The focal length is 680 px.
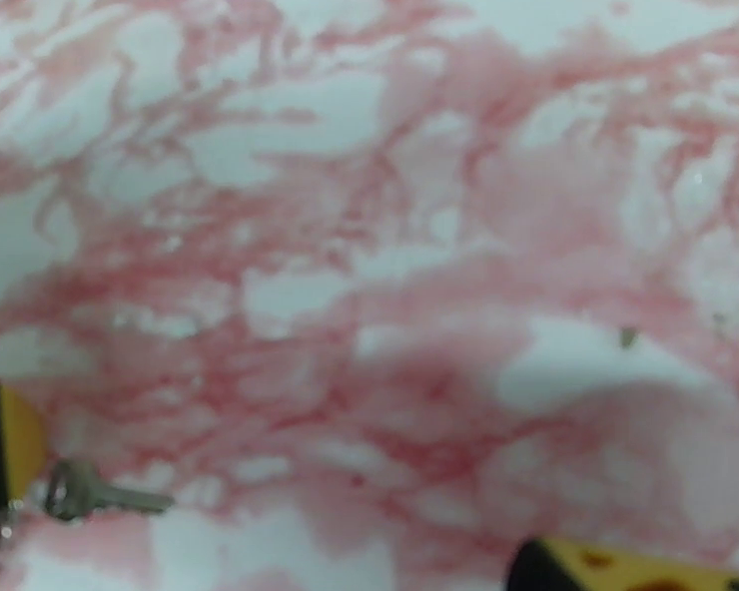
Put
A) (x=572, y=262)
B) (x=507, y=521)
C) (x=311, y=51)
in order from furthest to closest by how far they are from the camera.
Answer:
(x=311, y=51)
(x=572, y=262)
(x=507, y=521)

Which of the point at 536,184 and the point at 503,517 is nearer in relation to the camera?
the point at 503,517

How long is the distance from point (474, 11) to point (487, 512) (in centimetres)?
19.5

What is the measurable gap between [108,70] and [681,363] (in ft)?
0.973

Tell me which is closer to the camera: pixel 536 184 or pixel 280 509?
pixel 280 509

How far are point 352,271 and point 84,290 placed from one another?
0.113 m

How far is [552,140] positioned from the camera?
0.223 metres

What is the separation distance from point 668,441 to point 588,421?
0.085ft

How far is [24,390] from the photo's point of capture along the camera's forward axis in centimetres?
24.0

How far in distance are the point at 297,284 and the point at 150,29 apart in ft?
0.608

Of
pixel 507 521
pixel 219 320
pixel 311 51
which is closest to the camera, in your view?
pixel 507 521

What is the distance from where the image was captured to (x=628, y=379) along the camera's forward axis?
0.183 meters

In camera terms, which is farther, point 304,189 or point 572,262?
point 304,189

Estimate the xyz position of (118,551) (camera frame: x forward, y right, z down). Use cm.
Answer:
(20.1, -8.0, 8.8)

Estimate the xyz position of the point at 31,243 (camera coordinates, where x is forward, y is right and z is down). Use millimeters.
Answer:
(275, -152, -24)

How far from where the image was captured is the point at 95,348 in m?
0.239

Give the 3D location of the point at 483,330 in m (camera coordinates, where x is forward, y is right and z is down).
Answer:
(0.202, 0.035, 0.011)

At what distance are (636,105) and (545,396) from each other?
11.1cm

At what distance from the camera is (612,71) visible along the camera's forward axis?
22.8cm

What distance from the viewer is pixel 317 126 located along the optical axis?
0.838ft

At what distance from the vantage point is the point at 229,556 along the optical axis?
19.2cm

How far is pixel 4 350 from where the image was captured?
0.827ft

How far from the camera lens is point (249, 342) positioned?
0.223m
